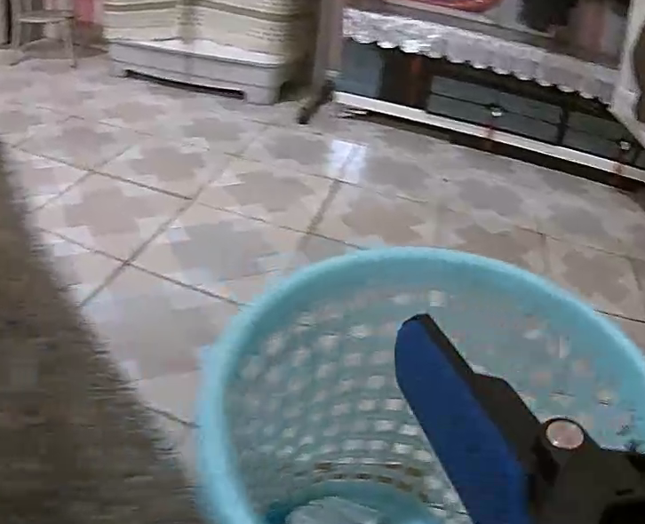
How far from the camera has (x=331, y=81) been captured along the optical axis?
6.937 ft

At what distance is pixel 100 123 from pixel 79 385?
5.418ft

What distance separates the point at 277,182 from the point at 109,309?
2.202 feet

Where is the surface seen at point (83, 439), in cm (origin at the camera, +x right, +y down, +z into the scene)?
(-8.8, 7.3, 19.4)

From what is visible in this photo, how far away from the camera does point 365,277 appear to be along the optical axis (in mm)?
333

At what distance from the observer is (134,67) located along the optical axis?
6.526ft

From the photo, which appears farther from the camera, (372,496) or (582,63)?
(582,63)

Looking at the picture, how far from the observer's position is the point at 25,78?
1923mm

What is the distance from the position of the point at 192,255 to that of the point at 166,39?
1.138 meters

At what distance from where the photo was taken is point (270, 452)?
356 mm

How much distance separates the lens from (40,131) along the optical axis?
1.530m

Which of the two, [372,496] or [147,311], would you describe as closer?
[372,496]

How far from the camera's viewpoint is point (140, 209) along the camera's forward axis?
127.3cm

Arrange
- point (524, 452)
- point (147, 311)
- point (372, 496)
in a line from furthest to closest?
point (147, 311) > point (372, 496) > point (524, 452)

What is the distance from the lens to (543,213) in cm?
160.0

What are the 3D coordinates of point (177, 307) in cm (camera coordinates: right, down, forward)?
(-27.1, 9.0, 101.6)

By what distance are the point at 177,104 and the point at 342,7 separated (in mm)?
703

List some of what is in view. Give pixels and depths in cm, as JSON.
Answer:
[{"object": "blue basket", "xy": [257, 359], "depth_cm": 27.5}]
